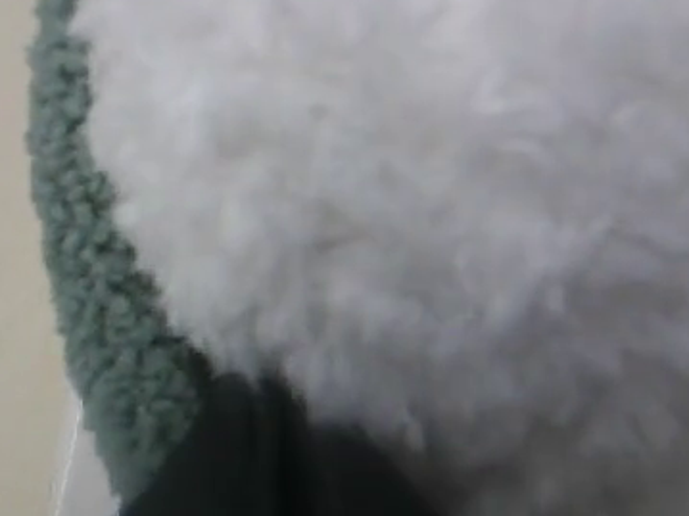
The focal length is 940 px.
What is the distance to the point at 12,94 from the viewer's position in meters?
0.31

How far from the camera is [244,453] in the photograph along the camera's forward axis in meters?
0.09

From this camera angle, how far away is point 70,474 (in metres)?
0.27

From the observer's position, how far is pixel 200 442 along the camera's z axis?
95 mm

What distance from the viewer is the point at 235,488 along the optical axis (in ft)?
0.28
